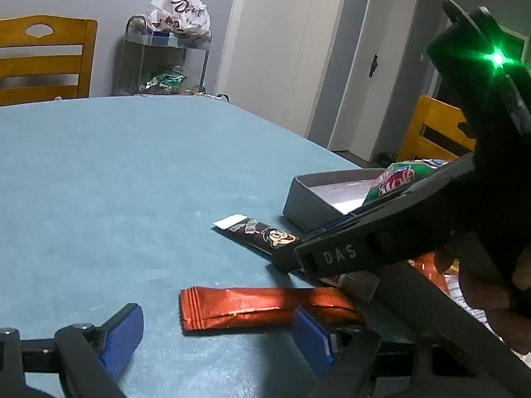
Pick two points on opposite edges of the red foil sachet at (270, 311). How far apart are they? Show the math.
Physical size ≈ 2.3 cm
Edges: (269, 288), (271, 325)
Apparent size = √((271 - 269)² + (325 - 288)²) = 37 px
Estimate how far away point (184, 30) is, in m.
1.231
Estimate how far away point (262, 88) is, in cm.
222.0
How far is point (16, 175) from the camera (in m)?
0.296
